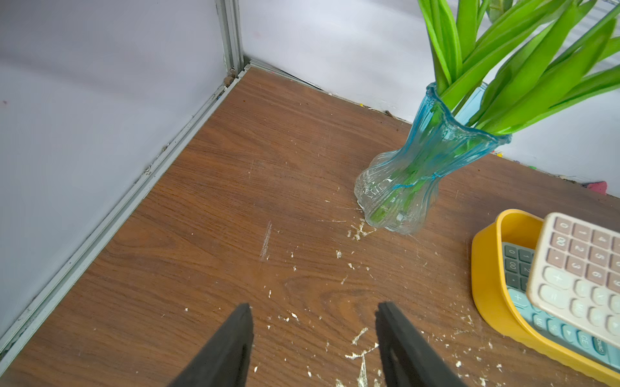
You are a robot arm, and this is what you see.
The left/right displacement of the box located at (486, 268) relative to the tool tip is 23.4 cm to the right.
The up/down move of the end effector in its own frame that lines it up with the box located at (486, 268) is 12.9 cm down.
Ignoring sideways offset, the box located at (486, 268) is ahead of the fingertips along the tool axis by 15.2 cm.
